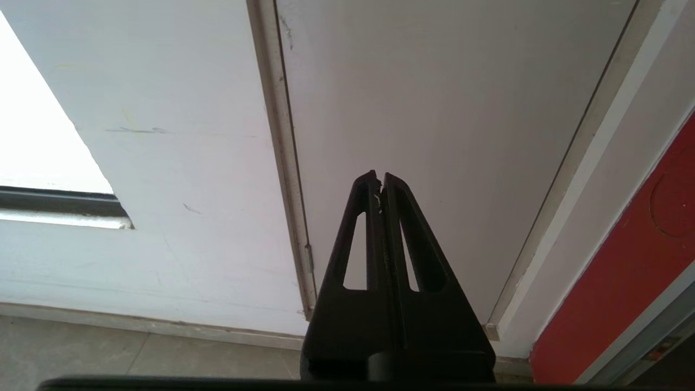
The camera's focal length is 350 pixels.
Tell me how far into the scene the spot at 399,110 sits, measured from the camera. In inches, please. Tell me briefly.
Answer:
The spot at 399,110 has a depth from the camera of 24.3 in.
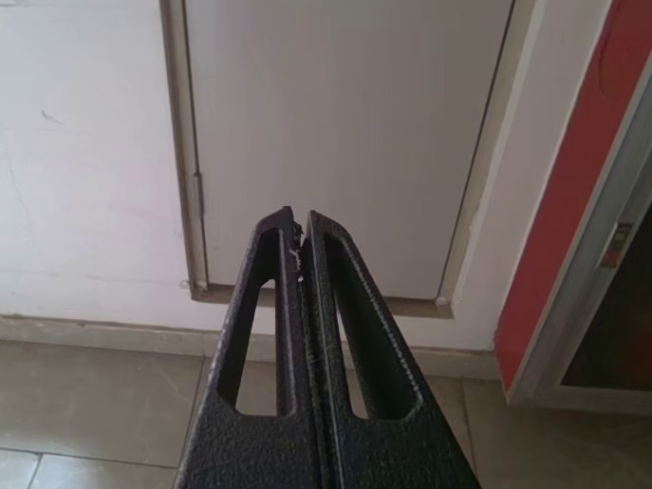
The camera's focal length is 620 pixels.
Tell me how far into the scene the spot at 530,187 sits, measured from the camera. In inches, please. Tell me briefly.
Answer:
The spot at 530,187 has a depth from the camera of 44.6 in.
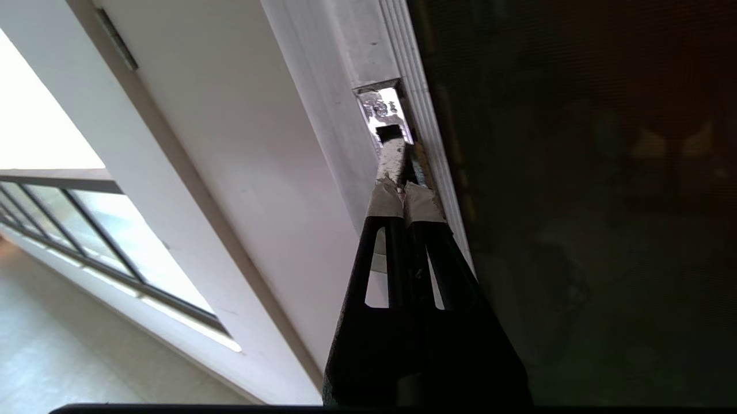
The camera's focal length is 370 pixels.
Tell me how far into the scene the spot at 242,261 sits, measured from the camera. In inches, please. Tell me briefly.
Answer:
The spot at 242,261 has a depth from the camera of 34.8 in.
